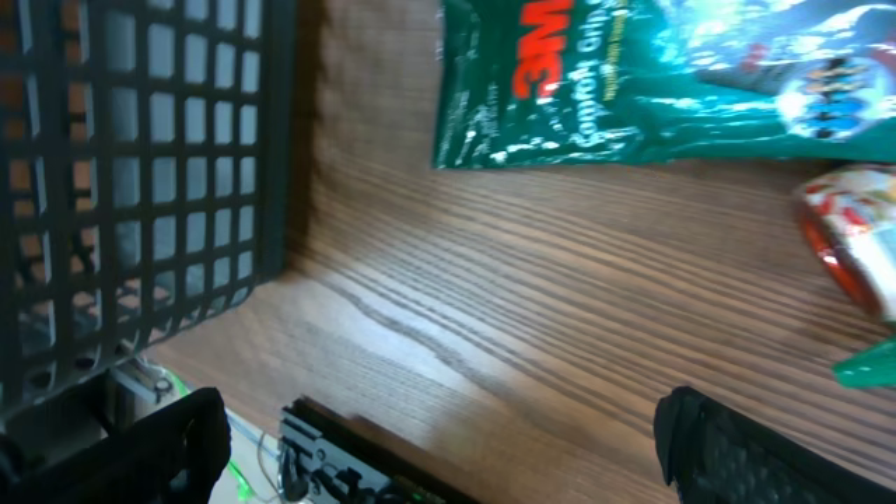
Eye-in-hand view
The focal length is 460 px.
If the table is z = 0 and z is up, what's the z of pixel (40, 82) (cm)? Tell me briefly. Pixel (40, 82) is 18.0 centimeters above the table.
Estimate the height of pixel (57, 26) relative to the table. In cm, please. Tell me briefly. Relative to the table, the height of pixel (57, 26) is 17.2 centimeters.
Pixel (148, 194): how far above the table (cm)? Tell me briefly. Relative to the table, the height of pixel (148, 194) is 13.1 centimeters.
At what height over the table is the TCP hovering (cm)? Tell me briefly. To bring its tips level with the table, the hand must descend 21.1 centimeters.
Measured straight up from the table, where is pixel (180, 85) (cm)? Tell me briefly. Relative to the table, the height of pixel (180, 85) is 11.1 centimeters.
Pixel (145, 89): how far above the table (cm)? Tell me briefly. Relative to the table, the height of pixel (145, 89) is 13.2 centimeters.
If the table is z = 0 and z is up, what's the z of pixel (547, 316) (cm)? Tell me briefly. Measured up from the table, pixel (547, 316) is at 0.0 centimeters.
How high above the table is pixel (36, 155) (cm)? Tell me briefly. Measured up from the table, pixel (36, 155) is at 18.4 centimeters.
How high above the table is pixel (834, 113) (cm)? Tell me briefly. Measured up from the table, pixel (834, 113) is at 5.8 centimeters.
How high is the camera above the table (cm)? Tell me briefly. The lens's height over the table is 28.9 centimeters.
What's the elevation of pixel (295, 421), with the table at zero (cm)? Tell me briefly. Measured up from the table, pixel (295, 421) is at 1.7 centimeters.
